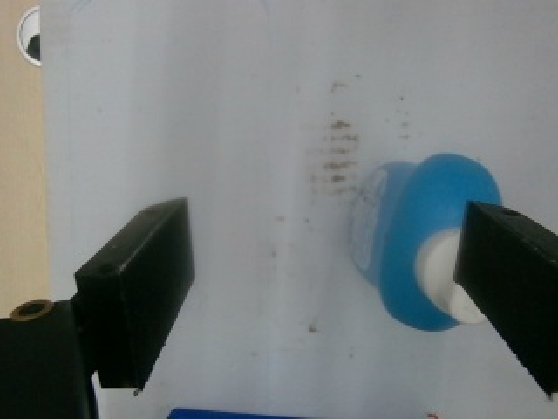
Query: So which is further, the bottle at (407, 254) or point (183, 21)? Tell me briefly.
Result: Point (183, 21), by depth.
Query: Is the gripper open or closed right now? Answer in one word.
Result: Open
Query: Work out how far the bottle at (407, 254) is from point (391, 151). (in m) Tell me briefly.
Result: Straight line: 0.181 m.
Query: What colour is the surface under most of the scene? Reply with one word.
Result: White
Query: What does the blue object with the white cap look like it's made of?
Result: It looks like it's made of plastic.
